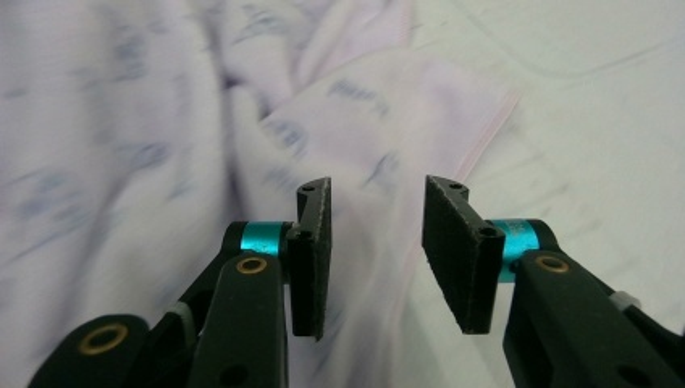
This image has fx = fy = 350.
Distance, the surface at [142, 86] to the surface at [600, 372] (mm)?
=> 251 millimeters
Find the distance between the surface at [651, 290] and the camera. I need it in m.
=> 0.133 meters
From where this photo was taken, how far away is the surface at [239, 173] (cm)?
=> 18.0 centimeters
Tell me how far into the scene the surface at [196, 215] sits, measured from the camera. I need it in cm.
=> 17.0 centimeters
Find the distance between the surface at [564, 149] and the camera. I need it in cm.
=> 16.8 centimeters
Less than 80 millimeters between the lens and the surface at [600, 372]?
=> yes
